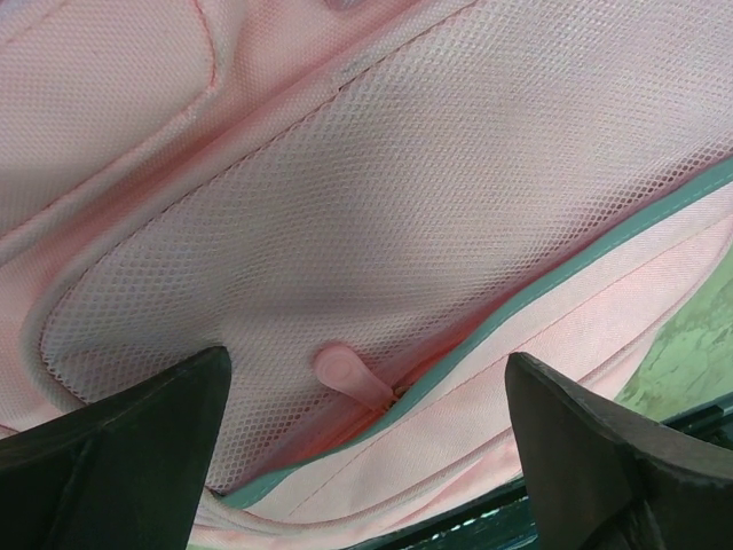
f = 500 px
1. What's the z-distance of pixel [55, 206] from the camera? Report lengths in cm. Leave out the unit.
10.3
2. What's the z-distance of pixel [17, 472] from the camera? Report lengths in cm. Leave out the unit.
6.6
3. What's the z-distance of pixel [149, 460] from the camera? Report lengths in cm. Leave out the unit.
10.0
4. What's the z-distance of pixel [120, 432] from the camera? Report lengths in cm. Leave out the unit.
9.0
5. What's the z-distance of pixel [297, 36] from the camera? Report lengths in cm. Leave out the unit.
10.3
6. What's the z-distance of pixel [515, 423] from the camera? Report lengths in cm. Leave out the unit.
13.4
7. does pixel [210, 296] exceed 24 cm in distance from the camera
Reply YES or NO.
NO
